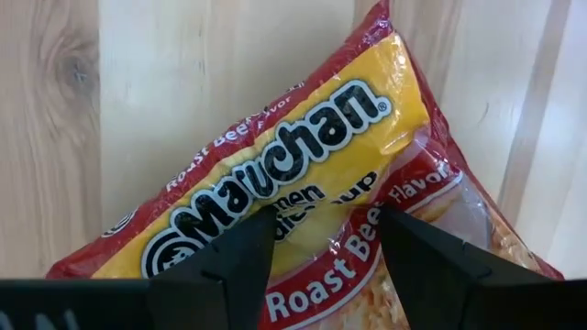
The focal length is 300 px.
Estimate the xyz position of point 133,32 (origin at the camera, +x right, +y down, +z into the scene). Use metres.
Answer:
(-0.052, -0.043, 0.094)

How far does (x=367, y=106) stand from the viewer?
0.082 meters

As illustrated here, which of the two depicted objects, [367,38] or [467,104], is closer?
[367,38]

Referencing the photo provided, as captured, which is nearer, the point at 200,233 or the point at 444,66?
the point at 200,233

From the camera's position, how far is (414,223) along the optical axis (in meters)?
0.086

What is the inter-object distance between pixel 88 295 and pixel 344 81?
72mm

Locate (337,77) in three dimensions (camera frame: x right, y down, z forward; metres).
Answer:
(0.011, -0.025, 0.083)

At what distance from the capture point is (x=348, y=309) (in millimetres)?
97

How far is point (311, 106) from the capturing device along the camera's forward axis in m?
0.084

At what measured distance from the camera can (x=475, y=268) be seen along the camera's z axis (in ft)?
0.202

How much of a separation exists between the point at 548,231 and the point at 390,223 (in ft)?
0.387

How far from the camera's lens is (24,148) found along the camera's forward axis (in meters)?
0.097

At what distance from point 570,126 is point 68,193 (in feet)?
0.690

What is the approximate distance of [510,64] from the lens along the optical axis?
0.398ft

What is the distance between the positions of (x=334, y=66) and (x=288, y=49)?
0.088 feet

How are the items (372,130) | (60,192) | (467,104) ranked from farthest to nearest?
(467,104) → (60,192) → (372,130)

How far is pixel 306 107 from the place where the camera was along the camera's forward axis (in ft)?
0.276
